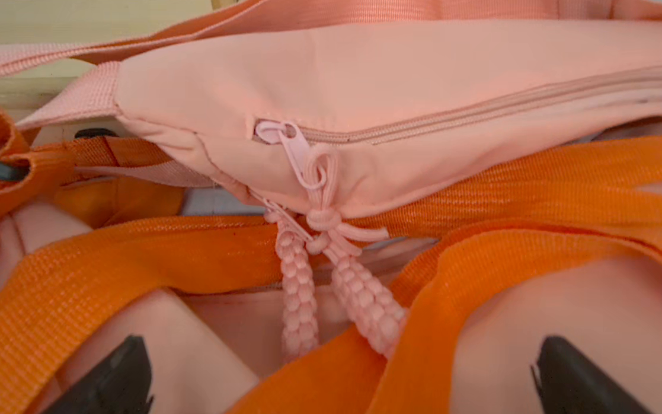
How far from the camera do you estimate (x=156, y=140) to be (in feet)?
0.461

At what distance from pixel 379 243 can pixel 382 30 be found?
99 mm

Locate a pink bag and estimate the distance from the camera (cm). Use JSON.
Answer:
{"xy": [434, 83], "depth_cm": 17.3}

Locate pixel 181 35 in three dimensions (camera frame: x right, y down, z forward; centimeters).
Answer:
(-6.9, -7.4, 17.5)

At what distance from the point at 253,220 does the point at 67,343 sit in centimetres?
8.4

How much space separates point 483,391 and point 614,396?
4.3cm

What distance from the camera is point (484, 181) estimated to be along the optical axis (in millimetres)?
175

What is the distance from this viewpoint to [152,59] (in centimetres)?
15.1

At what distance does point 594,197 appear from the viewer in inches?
5.85

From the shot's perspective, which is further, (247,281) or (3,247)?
(247,281)

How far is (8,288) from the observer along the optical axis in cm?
11.1

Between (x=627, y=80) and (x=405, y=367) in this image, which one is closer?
(x=405, y=367)

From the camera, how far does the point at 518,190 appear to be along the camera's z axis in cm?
16.6

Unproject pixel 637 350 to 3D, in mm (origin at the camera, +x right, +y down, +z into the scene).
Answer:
(87, 37, 118)

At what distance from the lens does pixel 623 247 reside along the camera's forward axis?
13.2 cm

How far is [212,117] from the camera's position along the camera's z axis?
14.7 centimetres

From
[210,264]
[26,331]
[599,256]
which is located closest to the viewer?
[26,331]

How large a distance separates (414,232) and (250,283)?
0.075 m
